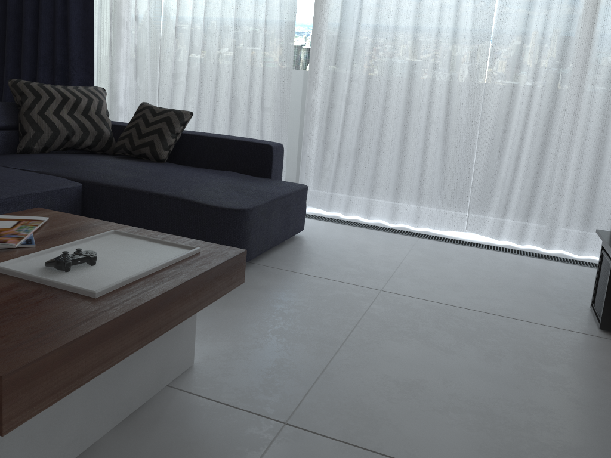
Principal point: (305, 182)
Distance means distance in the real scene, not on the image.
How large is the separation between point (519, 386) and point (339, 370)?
0.54m

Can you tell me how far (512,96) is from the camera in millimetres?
3111

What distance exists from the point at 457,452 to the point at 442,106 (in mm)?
2413

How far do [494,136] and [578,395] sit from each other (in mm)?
1947

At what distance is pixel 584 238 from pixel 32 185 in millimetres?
2956

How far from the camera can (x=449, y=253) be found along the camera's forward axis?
296cm

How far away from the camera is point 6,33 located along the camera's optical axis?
4430 millimetres

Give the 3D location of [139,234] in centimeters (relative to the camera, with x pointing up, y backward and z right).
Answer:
(-16, -159, -50)

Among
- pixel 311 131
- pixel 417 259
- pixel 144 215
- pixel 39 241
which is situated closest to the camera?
pixel 39 241

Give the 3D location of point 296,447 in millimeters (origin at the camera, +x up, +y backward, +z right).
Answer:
(-610, -1210, -20)

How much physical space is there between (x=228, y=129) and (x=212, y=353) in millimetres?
2482

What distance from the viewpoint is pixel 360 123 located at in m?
3.48

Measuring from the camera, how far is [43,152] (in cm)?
318

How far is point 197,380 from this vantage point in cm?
145

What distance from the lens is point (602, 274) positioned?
214 centimetres

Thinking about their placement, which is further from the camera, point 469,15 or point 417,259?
point 469,15

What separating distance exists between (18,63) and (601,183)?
4542 millimetres

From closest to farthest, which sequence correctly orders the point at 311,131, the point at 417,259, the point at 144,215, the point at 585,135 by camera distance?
the point at 144,215 < the point at 417,259 < the point at 585,135 < the point at 311,131

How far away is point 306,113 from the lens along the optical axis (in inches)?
148

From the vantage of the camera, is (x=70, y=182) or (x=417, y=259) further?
(x=417, y=259)

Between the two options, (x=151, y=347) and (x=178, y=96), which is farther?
(x=178, y=96)

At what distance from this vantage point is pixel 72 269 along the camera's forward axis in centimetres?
124

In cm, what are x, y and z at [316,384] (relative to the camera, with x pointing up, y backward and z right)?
(-57, -148, 3)
